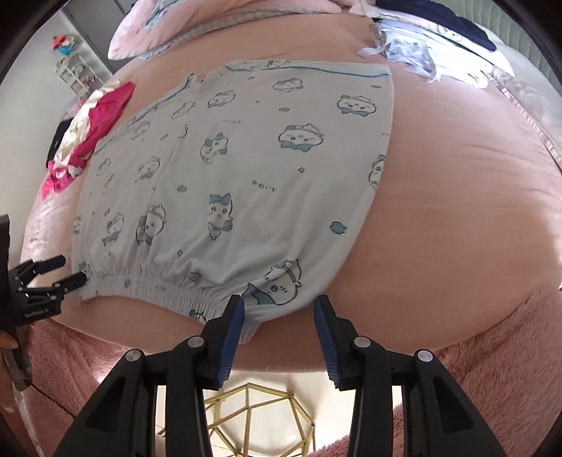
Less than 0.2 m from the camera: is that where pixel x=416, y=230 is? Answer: yes
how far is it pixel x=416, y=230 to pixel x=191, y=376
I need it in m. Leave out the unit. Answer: 0.169
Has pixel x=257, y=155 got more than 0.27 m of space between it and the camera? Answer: no
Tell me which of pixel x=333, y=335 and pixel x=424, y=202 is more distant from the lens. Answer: pixel x=424, y=202
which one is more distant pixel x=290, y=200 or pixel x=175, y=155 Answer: pixel x=175, y=155
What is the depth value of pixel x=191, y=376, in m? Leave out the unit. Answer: 0.056
